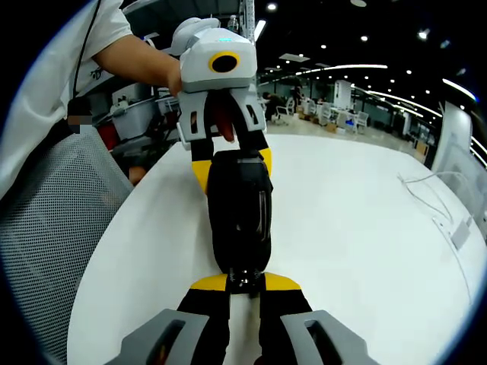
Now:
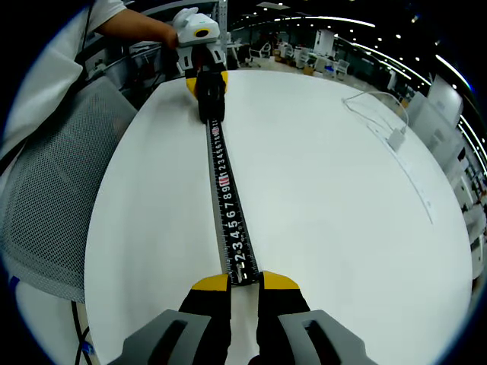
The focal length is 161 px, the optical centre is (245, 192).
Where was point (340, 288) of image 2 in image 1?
out of view
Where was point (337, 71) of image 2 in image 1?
[357, 124]
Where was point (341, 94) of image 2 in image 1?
[390, 165]
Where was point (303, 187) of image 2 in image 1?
out of view
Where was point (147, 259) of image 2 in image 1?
out of view
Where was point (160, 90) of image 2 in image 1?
[169, 158]
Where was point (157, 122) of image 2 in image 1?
[147, 233]
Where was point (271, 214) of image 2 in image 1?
out of view
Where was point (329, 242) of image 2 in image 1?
out of view
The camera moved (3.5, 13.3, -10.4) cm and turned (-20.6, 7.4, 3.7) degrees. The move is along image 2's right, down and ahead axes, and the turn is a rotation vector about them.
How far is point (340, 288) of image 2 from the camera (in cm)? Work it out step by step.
Same point in image 1: out of view, so can't triangulate
Depth by eye: about 11.5 cm
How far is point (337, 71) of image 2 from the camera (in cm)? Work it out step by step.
Same point in image 1: (357, 124)
Lens distortion: too large to triangulate
Depth by eye: about 266.1 cm
